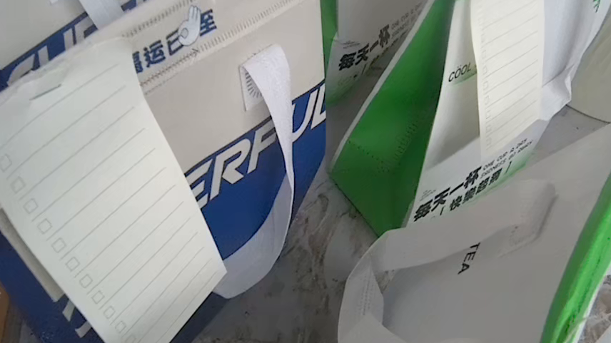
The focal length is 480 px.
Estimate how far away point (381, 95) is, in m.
0.370
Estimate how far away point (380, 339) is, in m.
0.240
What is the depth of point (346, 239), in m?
0.457
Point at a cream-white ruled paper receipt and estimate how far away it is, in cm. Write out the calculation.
Location: (71, 152)
Endpoints: (35, 257), (179, 169)
Apparent span = √((179 − 35)² + (257 − 169)²) = 169 px
Actual span ≈ 6.7 cm
Distance = focal length × actual span ÷ apparent span = 480 × 6.7 ÷ 169 = 19.0 cm
